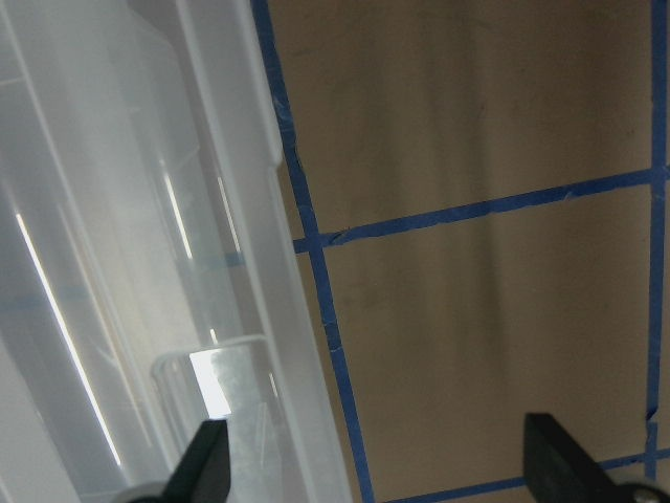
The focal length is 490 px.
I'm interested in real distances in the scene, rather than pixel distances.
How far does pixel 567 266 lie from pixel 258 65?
250mm

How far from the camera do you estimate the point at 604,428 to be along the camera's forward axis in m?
0.392

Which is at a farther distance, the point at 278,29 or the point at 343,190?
the point at 343,190

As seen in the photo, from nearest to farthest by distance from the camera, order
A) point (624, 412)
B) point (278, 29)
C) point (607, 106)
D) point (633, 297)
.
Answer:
point (278, 29) → point (607, 106) → point (633, 297) → point (624, 412)

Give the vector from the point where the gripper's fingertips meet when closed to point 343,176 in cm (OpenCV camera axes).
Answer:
(-0.7, -10.7, 15.9)

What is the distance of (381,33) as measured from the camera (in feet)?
0.961

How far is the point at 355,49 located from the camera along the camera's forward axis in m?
0.295

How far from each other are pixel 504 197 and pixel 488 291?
69mm

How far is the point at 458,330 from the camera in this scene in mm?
358

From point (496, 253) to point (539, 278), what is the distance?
0.038 meters

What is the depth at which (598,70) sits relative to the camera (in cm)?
30.5

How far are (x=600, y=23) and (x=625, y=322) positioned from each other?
210mm

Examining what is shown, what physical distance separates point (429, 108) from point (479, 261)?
11.1 cm

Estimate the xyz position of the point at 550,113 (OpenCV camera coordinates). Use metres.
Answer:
(0.136, -0.088, 0.312)

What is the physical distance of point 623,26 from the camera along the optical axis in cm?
29.7

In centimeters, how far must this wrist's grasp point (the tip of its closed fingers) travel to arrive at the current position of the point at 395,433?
24.3

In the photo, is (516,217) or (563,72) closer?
(563,72)

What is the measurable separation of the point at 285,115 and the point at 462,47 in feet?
0.381

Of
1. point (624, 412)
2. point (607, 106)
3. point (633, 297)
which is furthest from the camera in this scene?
point (624, 412)

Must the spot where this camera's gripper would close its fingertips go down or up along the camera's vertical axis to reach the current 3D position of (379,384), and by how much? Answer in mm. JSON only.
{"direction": "down", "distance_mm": 43}

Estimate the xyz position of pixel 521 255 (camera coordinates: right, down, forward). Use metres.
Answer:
(0.129, 0.003, 0.341)

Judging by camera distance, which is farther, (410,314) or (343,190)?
(410,314)

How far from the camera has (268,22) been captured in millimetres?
289

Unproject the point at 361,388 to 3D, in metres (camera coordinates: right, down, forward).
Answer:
(0.019, 0.104, 0.371)

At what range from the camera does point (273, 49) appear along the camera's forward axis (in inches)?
11.55

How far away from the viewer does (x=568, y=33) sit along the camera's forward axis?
29.7 cm

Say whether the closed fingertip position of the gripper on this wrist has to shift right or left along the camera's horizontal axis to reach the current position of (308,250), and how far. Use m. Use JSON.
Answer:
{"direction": "left", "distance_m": 0.032}
